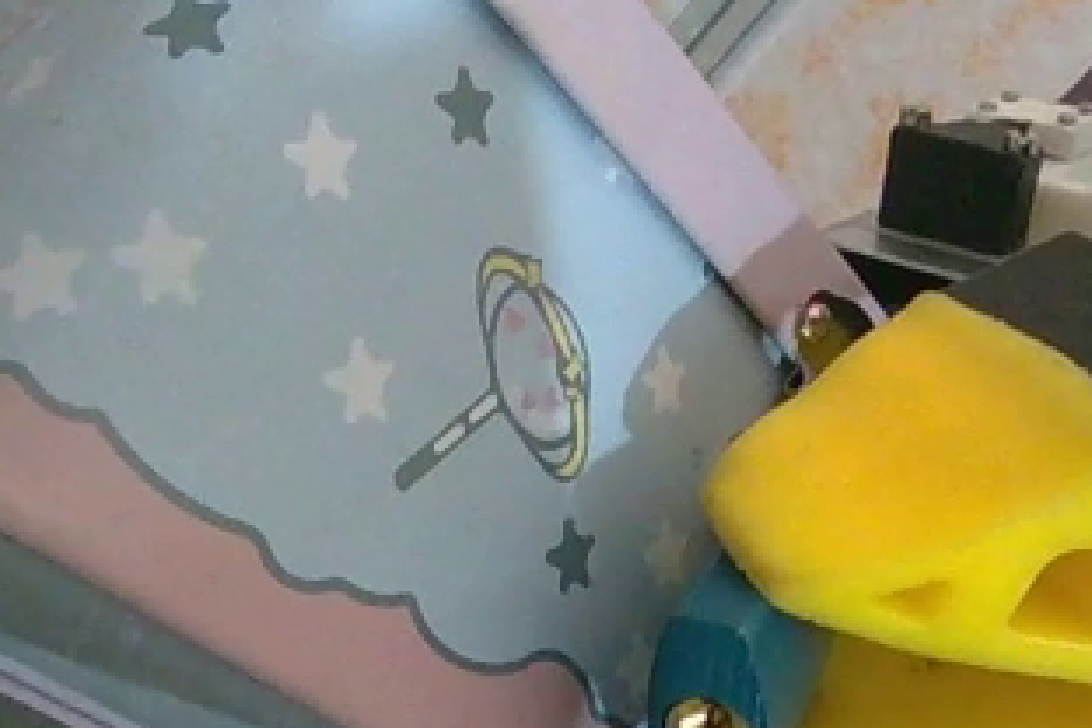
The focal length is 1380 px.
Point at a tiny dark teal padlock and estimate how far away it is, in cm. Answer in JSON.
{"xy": [719, 656], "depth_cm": 12.0}
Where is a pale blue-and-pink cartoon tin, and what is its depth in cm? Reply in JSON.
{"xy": [201, 316], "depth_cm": 10.6}
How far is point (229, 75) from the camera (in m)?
0.109
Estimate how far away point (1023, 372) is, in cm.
12.4
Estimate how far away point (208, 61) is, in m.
0.109
